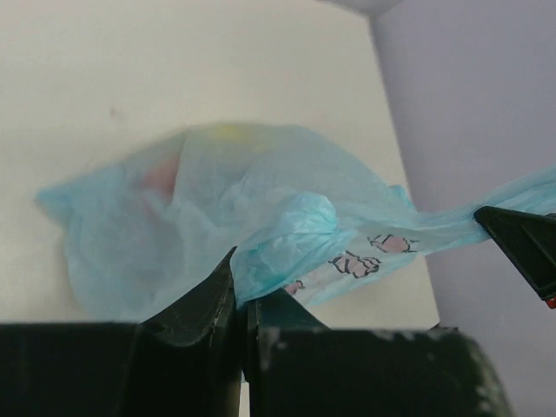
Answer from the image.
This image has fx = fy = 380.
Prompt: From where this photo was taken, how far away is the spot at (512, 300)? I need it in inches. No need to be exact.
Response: 30 inches

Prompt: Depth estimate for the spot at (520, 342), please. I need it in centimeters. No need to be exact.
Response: 77 centimeters

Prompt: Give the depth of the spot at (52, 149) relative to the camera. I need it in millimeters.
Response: 378 millimeters

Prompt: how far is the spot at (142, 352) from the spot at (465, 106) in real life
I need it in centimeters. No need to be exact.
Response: 88 centimeters

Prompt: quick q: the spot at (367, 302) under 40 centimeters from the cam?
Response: no

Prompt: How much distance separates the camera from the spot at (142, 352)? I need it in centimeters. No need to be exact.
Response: 3 centimeters

